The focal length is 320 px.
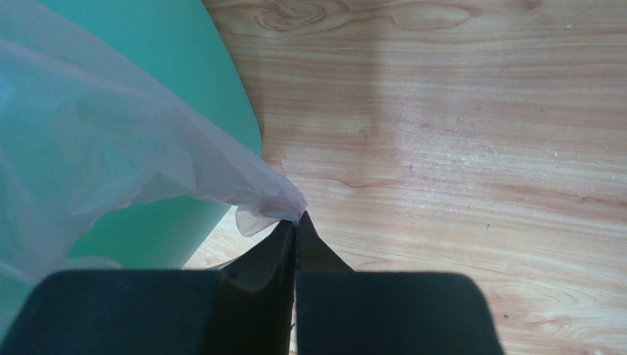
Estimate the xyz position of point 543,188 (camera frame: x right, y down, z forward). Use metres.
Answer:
(0.153, 0.008, 0.207)

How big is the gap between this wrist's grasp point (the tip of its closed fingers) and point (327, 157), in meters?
0.09

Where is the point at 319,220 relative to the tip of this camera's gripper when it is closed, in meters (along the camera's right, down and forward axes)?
(0.013, 0.016, 0.100)

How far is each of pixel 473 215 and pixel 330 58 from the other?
14.7cm

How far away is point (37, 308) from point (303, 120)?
200 millimetres

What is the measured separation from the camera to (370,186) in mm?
231

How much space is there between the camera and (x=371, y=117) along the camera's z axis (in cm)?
21.3

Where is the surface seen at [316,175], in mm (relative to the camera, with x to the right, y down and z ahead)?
(5, 0, 236)

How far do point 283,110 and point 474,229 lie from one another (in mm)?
160

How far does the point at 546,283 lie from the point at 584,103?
13.0cm

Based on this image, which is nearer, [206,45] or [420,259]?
[206,45]

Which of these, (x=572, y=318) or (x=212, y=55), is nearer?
(x=212, y=55)

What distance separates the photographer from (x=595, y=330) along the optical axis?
0.23 meters

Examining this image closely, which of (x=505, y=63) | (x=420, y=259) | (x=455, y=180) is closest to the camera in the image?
(x=505, y=63)

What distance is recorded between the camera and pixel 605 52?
0.17m

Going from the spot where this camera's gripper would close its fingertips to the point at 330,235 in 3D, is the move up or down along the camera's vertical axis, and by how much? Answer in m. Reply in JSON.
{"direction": "down", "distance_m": 0.028}

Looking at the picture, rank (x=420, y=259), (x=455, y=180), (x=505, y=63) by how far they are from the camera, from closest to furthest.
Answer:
(x=505, y=63) → (x=455, y=180) → (x=420, y=259)

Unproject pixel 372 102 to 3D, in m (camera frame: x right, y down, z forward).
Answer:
(0.041, -0.048, 0.210)

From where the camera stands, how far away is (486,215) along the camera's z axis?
0.22 m

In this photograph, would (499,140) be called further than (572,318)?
No

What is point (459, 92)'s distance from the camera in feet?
0.65

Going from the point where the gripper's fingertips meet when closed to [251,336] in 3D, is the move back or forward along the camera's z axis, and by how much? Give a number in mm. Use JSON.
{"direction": "back", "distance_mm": 97}

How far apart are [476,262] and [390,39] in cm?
17.0

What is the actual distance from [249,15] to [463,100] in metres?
0.15

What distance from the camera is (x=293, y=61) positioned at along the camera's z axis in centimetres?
21.1

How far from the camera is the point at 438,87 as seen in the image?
19.9cm

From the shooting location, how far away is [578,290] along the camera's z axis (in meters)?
0.23
